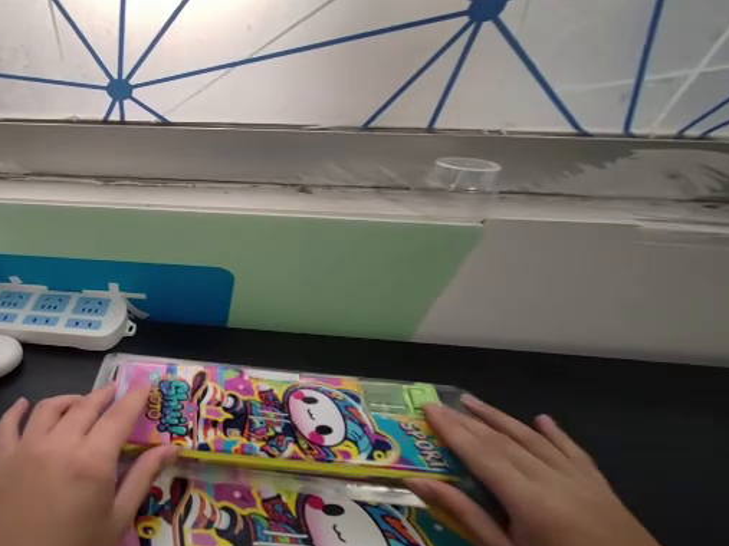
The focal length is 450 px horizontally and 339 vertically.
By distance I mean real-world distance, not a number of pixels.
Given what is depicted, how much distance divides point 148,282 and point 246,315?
0.113 meters

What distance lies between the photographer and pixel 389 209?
41.1 cm

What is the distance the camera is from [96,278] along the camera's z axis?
397 mm

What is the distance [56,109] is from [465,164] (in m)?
0.347

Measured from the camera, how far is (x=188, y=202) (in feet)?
1.198

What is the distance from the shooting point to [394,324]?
0.527m

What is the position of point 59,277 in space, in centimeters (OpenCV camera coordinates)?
(-28.6, 0.8, 38.6)

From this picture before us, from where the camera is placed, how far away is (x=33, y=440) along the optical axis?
212 millimetres

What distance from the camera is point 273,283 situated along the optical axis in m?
0.443

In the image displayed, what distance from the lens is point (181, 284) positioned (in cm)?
42.8

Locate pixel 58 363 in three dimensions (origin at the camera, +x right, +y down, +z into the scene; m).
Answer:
(-0.267, 0.118, 0.360)

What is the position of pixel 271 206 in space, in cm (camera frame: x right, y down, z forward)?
(-7.0, -7.3, 38.4)

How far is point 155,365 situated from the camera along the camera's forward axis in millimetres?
313

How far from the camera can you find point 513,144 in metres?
0.470
